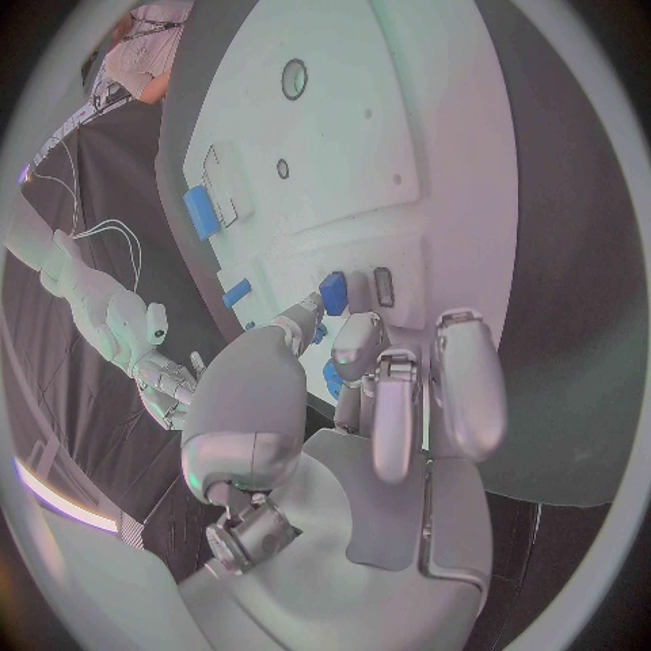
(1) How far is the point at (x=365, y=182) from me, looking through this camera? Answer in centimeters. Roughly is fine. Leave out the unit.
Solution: 9
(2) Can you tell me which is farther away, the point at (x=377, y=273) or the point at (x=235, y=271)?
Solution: point at (x=235, y=271)
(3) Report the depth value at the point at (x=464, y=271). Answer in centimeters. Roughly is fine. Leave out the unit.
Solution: 8
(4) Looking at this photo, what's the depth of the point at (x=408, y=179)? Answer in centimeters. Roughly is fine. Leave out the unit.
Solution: 7
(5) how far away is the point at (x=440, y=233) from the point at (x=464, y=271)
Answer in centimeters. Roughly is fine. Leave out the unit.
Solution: 2
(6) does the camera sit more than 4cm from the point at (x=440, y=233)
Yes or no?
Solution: Yes.
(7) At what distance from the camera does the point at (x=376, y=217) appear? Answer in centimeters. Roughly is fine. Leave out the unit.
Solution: 10
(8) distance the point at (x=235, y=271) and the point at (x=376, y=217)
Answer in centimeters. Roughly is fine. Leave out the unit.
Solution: 21
